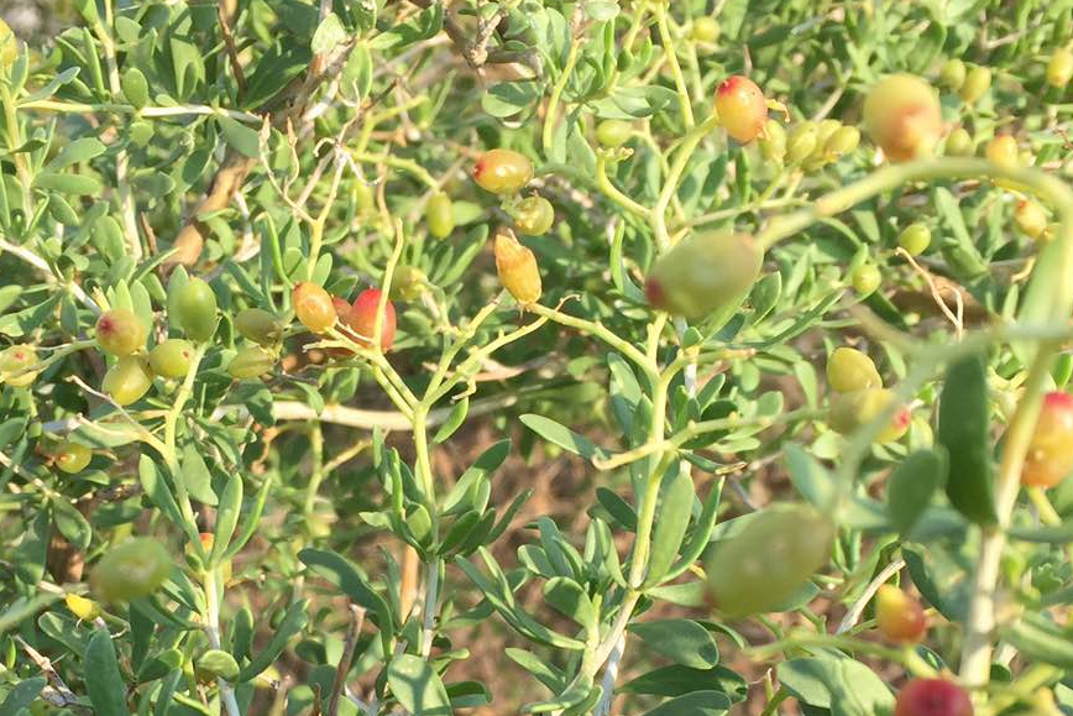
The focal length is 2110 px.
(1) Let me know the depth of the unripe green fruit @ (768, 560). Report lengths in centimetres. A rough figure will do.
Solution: 18 centimetres
